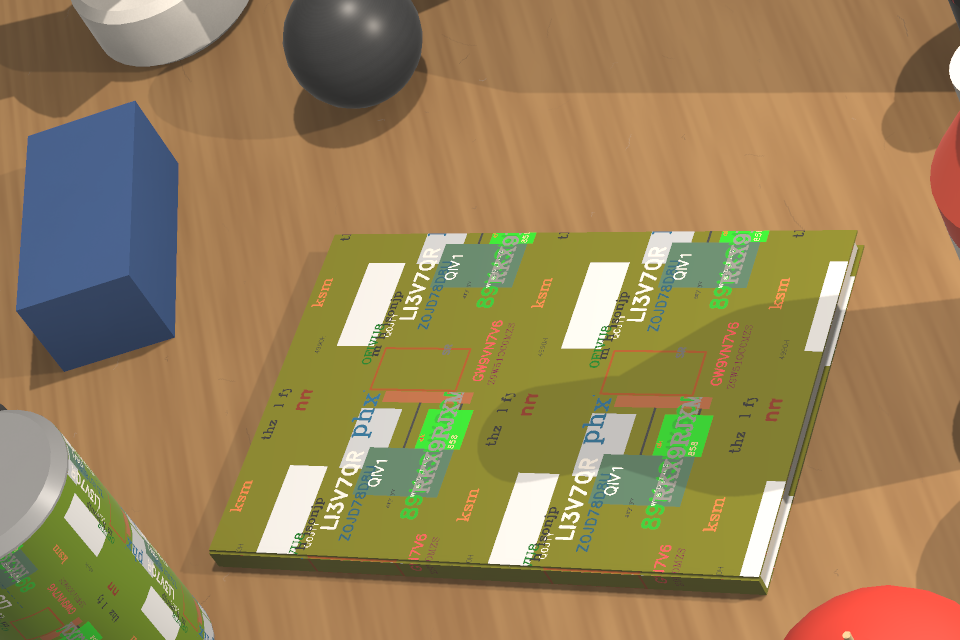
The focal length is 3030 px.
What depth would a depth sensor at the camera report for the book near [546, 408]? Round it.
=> Estimated at 109 centimetres.
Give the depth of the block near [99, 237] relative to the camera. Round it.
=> 119 centimetres from the camera.
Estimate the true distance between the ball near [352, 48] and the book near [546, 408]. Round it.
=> approx 19 centimetres
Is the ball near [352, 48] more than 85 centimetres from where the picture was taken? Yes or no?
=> Yes.
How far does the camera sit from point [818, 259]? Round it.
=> Maybe 109 centimetres.
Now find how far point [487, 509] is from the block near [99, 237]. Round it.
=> Roughly 22 centimetres.
